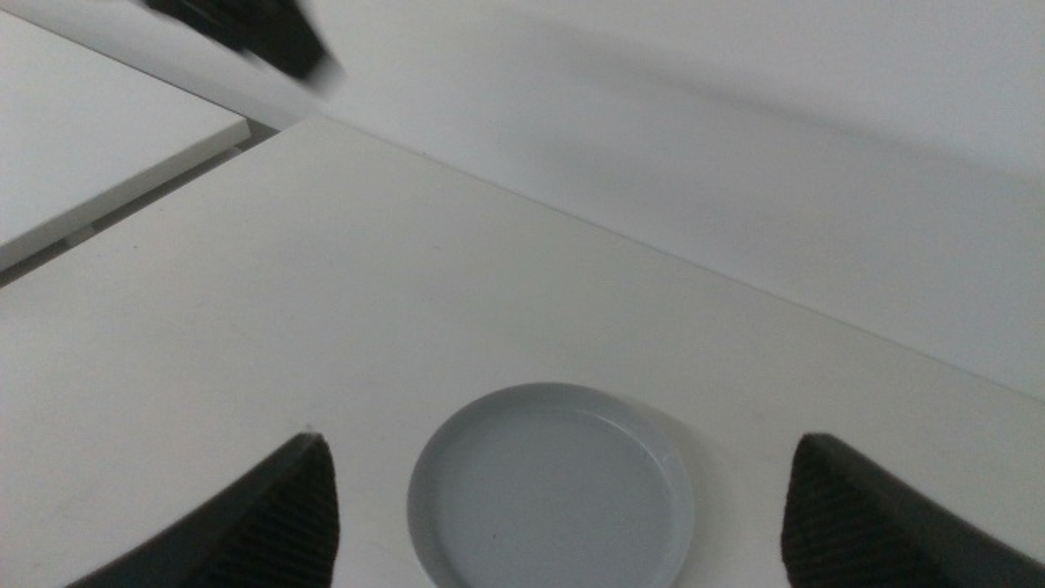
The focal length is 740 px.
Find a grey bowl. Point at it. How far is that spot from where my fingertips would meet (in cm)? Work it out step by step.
Where the fingertips would meet: pixel (563, 489), depth ~ 11.9 cm
Grey bowl: pixel (552, 500), depth ~ 50.8 cm
Ahead = object depth - fingertip depth = 50.8 - 11.9 = 38.9 cm
Right of the fingertips ~ 1.4 cm
Down from the fingertips ~ 11.1 cm
Distance = sqrt(ahead**2 + right**2 + down**2) = sqrt(38.9**2 + 1.4**2 + 11.1**2) = 40.5 cm
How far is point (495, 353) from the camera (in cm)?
60.6
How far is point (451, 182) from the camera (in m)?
0.78
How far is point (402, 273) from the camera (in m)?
0.67
